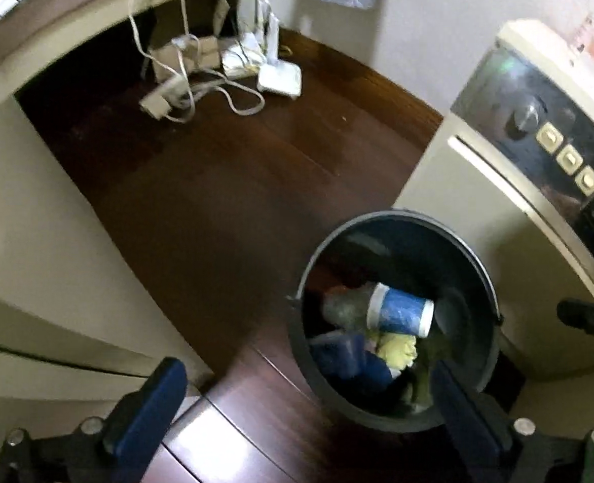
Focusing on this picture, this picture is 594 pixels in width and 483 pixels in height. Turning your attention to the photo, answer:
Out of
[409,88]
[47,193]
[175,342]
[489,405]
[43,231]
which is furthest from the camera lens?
[409,88]

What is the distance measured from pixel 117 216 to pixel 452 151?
24.77 inches

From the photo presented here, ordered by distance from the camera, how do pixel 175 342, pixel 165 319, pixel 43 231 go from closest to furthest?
pixel 43 231
pixel 175 342
pixel 165 319

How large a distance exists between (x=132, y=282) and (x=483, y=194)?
0.52 metres

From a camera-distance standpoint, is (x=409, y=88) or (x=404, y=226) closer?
(x=404, y=226)

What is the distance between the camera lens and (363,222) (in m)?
0.33

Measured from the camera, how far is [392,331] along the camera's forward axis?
41.3 centimetres

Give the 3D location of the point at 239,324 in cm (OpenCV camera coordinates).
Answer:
(-9.9, 14.0, 51.3)

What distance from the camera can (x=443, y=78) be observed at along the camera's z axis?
620 mm

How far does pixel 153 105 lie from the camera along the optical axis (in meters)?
0.68

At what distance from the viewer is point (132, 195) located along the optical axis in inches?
24.07

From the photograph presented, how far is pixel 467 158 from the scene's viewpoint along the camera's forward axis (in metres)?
0.33

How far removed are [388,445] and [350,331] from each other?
0.23 meters

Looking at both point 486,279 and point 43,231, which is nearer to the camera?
point 43,231

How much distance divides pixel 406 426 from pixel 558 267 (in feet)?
0.93

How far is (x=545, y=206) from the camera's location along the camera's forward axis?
288 mm

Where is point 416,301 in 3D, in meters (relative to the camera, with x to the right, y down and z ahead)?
(0.165, 0.080, 0.401)

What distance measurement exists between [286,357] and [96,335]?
387mm

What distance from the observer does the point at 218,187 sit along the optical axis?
63.1cm

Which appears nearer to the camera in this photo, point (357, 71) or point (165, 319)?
point (165, 319)

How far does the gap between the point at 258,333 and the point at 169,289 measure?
0.18 m

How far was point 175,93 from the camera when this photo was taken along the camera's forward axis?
0.71 m

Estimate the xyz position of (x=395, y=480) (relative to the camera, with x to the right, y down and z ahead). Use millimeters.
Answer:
(173, 414, 405)
